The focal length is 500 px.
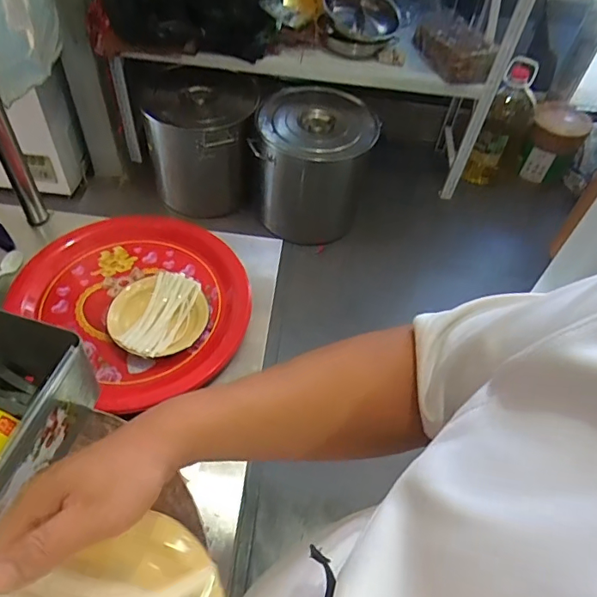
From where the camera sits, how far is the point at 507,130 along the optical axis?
2.490 m

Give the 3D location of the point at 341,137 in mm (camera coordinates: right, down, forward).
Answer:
(164, -616, 1936)

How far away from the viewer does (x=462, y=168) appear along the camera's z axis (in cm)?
242.7

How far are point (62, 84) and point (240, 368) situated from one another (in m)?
1.470

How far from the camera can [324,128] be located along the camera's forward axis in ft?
6.127

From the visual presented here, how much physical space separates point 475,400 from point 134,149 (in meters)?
2.052

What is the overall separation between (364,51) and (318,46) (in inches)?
8.54

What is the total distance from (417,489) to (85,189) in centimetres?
211.6

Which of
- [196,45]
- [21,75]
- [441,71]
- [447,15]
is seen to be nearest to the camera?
[21,75]

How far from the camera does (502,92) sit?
240.5 cm

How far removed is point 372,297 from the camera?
222.4 cm

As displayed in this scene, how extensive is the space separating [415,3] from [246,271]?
171.9 cm

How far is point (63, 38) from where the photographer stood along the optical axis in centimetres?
156.7

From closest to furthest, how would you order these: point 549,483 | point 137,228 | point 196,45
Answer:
point 549,483 → point 137,228 → point 196,45

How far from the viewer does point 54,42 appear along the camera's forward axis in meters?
1.518

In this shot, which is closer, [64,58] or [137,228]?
[137,228]

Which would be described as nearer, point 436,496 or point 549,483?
point 549,483

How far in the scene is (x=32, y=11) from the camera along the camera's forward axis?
1379mm

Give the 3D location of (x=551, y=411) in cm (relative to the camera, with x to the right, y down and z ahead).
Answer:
(12.2, 5.5, 24.4)

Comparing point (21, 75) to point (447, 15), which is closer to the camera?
point (21, 75)

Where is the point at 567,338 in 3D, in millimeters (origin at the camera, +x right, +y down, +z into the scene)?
(132, 20, 249)

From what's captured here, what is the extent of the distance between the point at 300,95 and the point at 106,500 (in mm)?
1858

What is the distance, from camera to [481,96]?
2.181 metres
